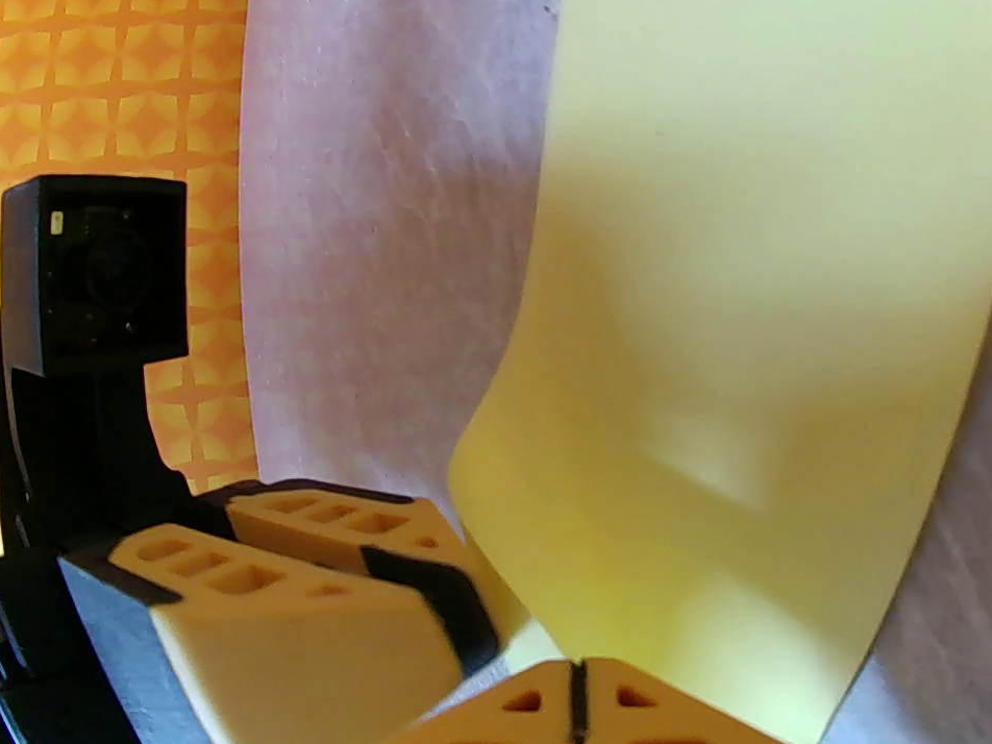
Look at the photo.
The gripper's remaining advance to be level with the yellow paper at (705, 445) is 34 millimeters.
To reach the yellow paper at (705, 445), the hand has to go right.
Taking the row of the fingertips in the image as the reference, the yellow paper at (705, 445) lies above it.
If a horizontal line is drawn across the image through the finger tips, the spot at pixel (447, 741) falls below it.
